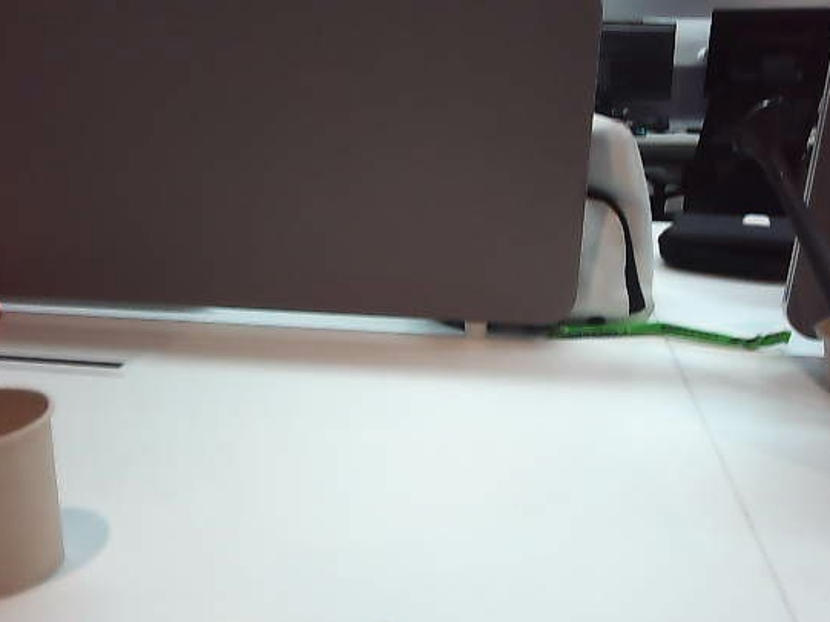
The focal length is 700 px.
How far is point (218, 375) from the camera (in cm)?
64.2
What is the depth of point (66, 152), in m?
0.703
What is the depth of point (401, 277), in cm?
71.7
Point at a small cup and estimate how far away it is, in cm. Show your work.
Location: (0, 479)
Opposite edges: (1, 389), (6, 593)
Size in pixels = √((6 − 1)² + (593 − 389)²) = 204 px
Actual size ≈ 10.9 cm
Depth = focal length × actual size / size in pixels = 700 × 10.9 / 204 = 37.4 cm
